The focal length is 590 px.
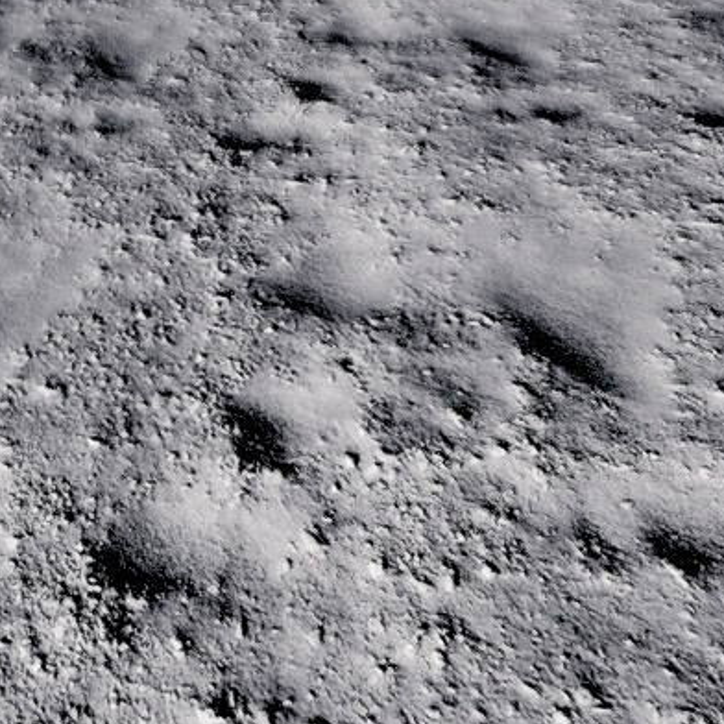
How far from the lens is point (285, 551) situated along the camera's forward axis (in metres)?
3.01

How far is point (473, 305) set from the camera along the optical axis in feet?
13.5

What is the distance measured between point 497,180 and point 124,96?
12.9ft

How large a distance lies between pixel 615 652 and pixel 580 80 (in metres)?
5.33

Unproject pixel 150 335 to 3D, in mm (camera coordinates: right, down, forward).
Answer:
(-1505, -173, 4110)

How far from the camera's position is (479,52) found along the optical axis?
666cm

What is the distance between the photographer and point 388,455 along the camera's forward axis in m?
3.37

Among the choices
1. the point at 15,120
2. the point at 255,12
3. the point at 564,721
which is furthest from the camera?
the point at 255,12

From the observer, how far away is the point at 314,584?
288 cm

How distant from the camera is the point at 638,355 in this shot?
12.3 ft

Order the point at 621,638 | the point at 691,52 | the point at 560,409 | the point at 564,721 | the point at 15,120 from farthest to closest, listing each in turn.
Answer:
the point at 691,52 → the point at 15,120 → the point at 560,409 → the point at 621,638 → the point at 564,721

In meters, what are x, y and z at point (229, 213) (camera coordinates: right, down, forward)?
(-1.12, -1.20, 5.03)

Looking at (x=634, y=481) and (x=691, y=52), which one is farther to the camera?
(x=691, y=52)

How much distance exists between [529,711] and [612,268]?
297 centimetres

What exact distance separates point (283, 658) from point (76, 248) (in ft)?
12.0

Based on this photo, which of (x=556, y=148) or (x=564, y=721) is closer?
(x=564, y=721)

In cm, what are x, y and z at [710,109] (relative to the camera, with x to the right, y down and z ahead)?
(292, -209, 566)

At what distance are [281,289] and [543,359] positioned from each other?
1873 mm

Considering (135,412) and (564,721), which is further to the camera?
(135,412)

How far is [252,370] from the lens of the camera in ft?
12.7

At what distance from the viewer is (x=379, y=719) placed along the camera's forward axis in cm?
244

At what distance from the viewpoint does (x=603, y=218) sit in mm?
4688

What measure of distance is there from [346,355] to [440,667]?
199 centimetres
